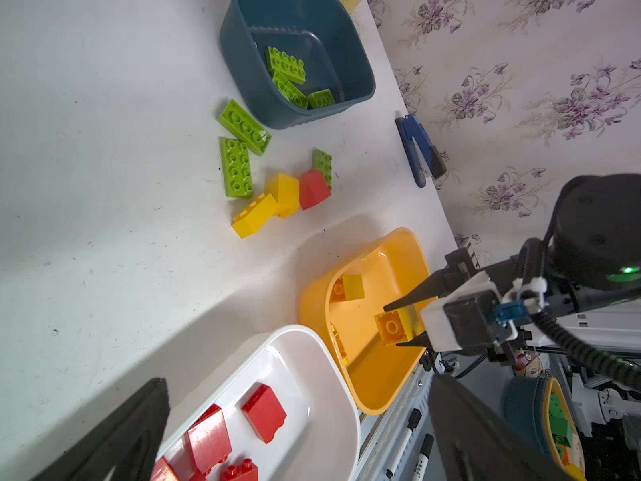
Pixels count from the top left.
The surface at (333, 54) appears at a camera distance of 0.474 m.
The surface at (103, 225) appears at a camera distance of 0.219 m.
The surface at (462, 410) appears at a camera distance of 0.081 m.
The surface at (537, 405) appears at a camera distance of 0.653 m.
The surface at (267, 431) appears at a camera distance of 0.270 m.
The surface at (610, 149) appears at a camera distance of 0.581 m.
